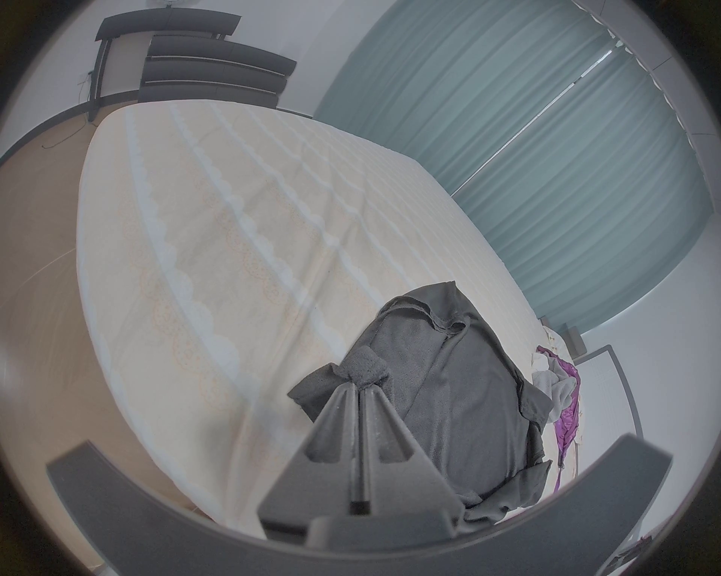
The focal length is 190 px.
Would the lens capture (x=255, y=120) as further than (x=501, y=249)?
No

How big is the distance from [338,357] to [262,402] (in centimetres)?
6.6

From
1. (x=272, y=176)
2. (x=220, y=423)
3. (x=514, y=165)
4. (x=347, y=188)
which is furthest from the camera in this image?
(x=514, y=165)

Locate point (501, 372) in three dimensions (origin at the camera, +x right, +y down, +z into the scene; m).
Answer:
(0.270, 0.161, 0.302)

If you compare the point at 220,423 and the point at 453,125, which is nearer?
the point at 220,423

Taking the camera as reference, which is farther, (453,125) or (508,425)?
(453,125)

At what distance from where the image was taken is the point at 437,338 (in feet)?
0.723

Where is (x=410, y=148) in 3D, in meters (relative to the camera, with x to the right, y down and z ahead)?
(0.416, -1.147, 1.356)

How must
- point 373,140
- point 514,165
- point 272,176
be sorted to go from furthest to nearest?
point 373,140 → point 514,165 → point 272,176

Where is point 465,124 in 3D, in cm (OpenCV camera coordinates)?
(77.7, -120.7, 105.2)

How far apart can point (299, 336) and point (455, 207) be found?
1.137 metres

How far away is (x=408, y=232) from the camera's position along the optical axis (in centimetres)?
34.9

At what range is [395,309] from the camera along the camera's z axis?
0.203 m

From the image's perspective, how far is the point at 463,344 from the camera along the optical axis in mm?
261

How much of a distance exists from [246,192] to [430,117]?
170.7 cm

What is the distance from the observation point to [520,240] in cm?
119.4

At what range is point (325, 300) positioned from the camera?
0.171 meters

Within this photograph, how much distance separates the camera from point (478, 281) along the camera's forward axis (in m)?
0.475

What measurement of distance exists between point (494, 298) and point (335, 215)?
0.513m

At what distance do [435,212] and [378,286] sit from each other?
0.493m

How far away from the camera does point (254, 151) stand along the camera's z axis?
0.221 metres

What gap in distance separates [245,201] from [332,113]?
7.057 feet

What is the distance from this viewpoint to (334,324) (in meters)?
0.165
